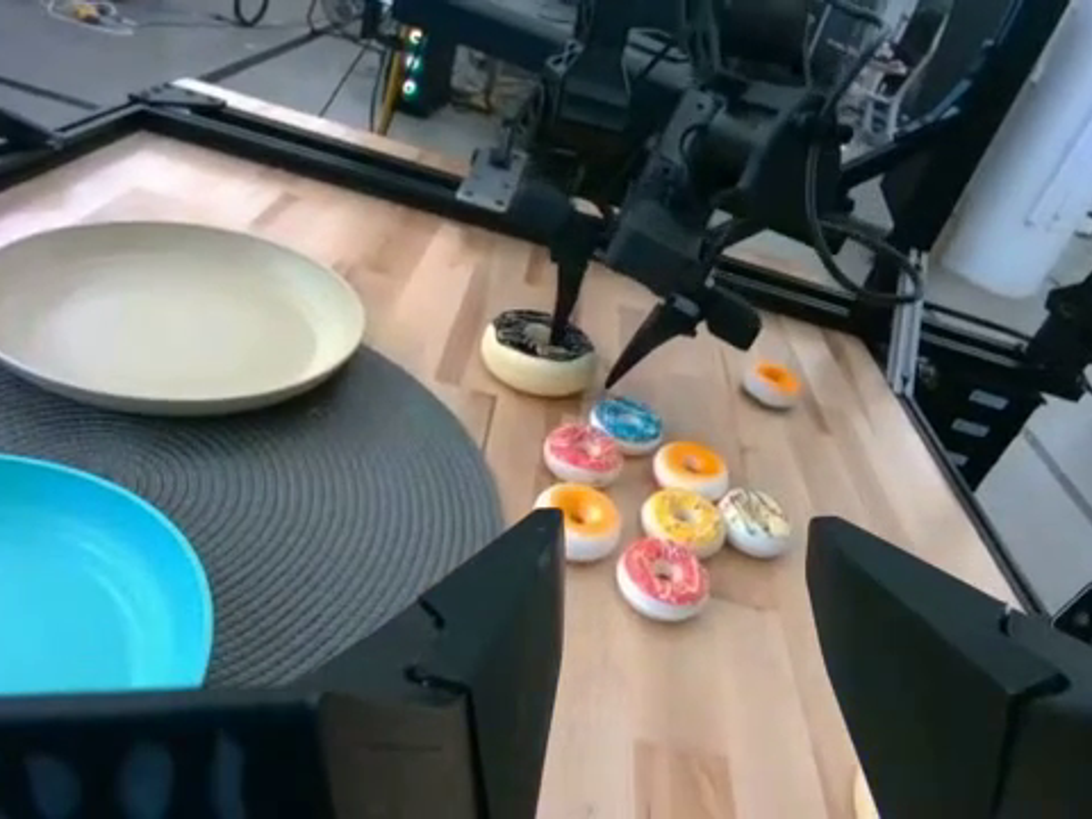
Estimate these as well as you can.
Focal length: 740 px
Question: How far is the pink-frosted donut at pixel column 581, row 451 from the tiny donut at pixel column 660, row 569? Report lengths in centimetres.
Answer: 9.4

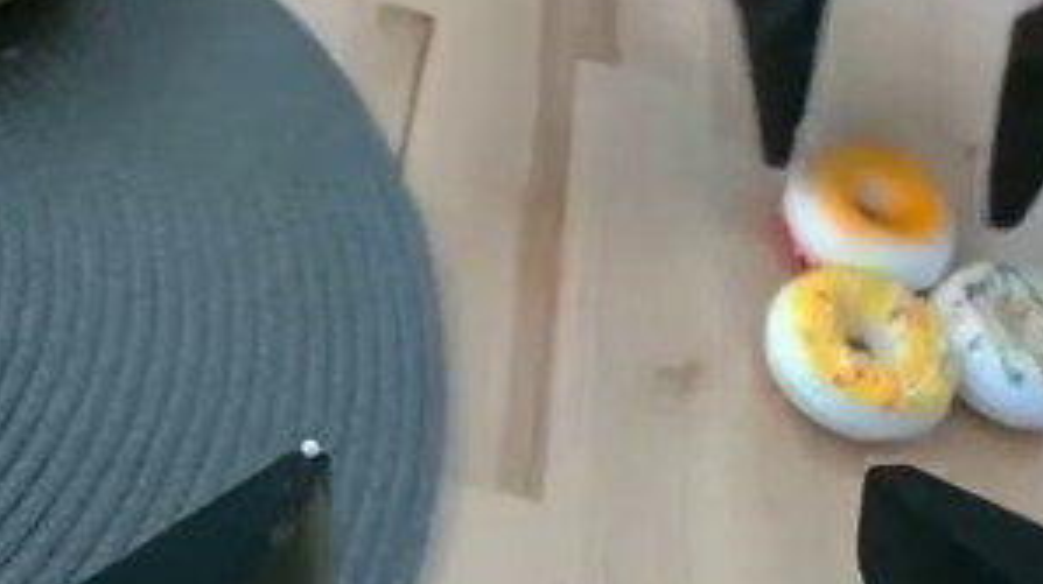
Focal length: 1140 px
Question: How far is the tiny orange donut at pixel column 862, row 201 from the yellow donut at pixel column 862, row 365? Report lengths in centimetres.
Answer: 6.5

